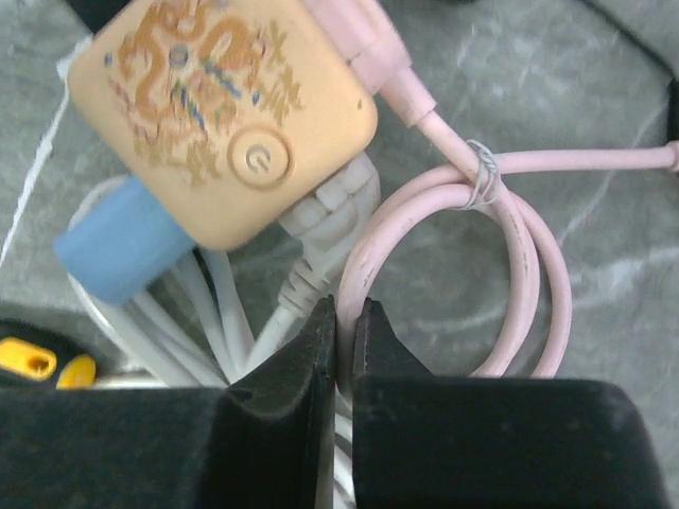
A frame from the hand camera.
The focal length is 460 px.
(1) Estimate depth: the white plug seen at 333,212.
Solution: roughly 126 millimeters
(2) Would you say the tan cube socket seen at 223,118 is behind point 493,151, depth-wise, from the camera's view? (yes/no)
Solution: no
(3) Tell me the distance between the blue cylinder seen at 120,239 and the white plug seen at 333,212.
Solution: roughly 62 millimeters
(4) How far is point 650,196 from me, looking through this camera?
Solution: roughly 169 millimeters
